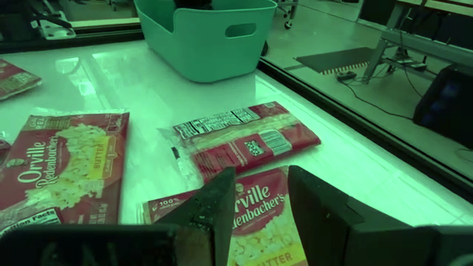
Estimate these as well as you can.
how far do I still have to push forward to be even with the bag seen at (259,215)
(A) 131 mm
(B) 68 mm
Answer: (B)
